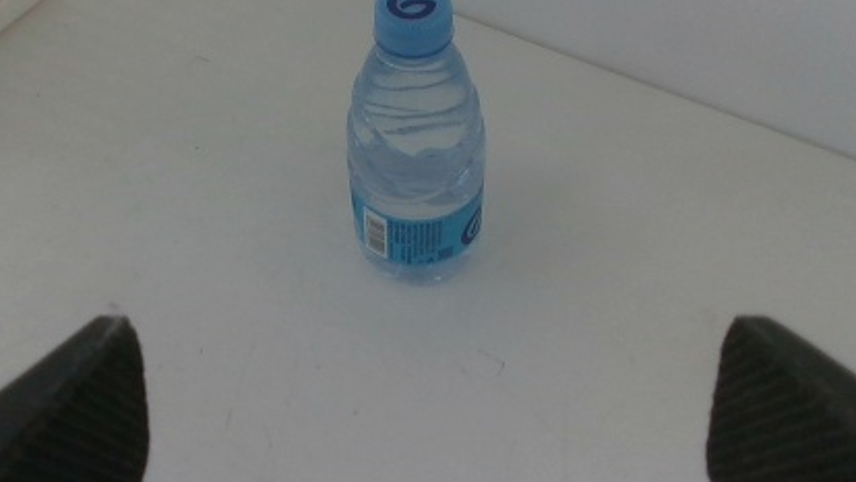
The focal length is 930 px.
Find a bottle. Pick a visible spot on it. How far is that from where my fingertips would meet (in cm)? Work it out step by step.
Where the fingertips would meet: at (430, 385), depth ~ 11.9 cm
Bottle: at (412, 121), depth ~ 39.4 cm
Ahead = object depth - fingertip depth = 39.4 - 11.9 = 27.5 cm
Right of the fingertips ~ 0.8 cm
Down from the fingertips ~ -3.8 cm
Straight-line distance = sqrt(ahead**2 + right**2 + down**2) = sqrt(27.5**2 + 0.8**2 + (-3.8)**2) = 27.8 cm
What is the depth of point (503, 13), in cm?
63.7
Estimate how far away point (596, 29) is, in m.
0.602
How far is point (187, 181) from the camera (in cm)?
52.8
